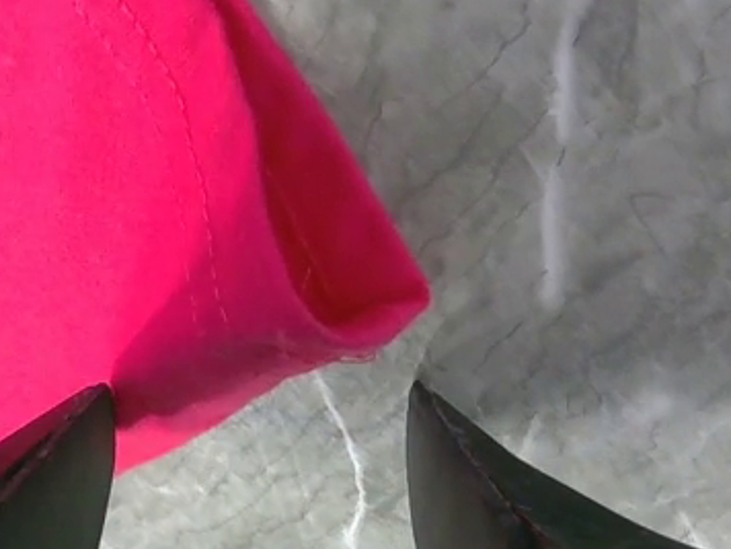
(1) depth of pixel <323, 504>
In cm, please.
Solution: 16.7 cm.
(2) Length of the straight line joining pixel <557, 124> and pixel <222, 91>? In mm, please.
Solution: 51 mm.
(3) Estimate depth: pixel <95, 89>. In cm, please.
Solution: 12.8 cm.
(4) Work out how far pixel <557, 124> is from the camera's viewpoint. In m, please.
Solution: 0.123 m.
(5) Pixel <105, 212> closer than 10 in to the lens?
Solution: Yes.
